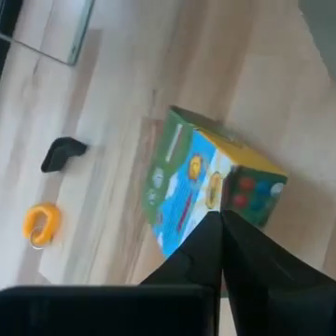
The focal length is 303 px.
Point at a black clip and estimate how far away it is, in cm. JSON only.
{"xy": [64, 152], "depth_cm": 30.5}
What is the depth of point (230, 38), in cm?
22.6
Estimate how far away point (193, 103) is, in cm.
23.7
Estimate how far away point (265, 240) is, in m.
0.081
